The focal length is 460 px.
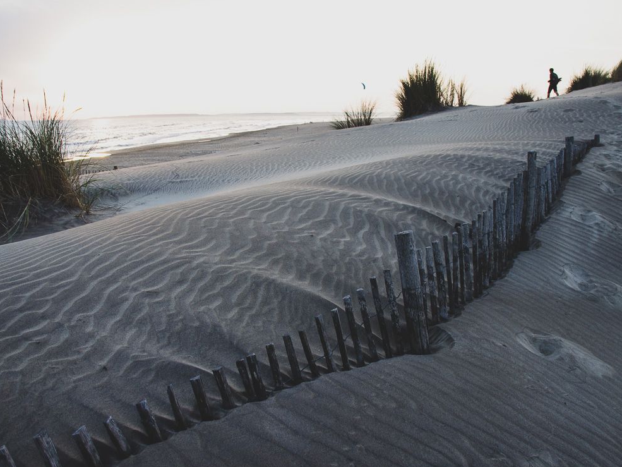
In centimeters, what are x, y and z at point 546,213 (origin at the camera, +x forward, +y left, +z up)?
(561, -290, 24)

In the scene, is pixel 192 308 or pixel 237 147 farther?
pixel 237 147

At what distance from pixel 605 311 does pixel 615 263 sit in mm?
1106

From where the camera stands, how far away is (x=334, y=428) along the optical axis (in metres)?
2.28

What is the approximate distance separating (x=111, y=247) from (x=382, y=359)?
2.69 m

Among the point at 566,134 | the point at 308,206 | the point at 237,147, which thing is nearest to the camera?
the point at 308,206

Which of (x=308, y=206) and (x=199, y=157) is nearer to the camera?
(x=308, y=206)

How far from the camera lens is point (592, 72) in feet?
72.3

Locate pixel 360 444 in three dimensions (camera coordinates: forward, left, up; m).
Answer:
(2.19, -0.24, -1.01)

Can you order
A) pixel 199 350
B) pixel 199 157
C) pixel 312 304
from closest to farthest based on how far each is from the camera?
pixel 199 350 → pixel 312 304 → pixel 199 157

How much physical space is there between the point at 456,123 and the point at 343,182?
27.4 feet

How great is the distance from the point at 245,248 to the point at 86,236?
1637mm

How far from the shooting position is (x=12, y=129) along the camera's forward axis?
685 centimetres

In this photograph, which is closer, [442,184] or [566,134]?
[442,184]

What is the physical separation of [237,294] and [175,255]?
82 centimetres

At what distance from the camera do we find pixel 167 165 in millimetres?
11208

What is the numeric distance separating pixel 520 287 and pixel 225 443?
117 inches

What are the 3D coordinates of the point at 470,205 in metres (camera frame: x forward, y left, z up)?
(5.84, -2.05, 0.36)

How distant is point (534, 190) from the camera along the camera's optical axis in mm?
4824

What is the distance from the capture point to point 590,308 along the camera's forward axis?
3.85 metres

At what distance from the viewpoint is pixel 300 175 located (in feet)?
28.8

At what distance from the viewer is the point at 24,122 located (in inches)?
277

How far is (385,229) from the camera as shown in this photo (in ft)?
16.2
